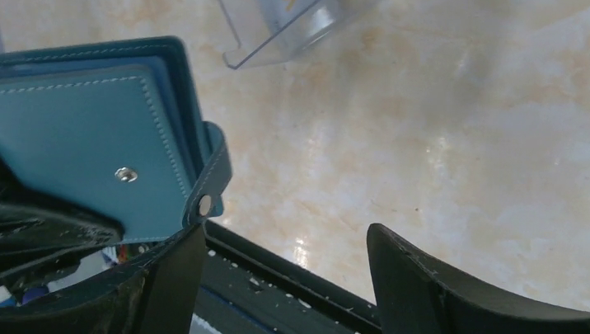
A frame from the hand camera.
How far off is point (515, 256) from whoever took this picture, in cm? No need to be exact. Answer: Approximately 23 cm
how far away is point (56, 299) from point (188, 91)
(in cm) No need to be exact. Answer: Approximately 10 cm
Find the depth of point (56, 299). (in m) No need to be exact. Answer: Approximately 0.07 m
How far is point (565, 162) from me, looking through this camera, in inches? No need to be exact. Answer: Approximately 8 in
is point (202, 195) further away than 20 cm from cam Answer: No
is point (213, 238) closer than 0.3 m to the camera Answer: No
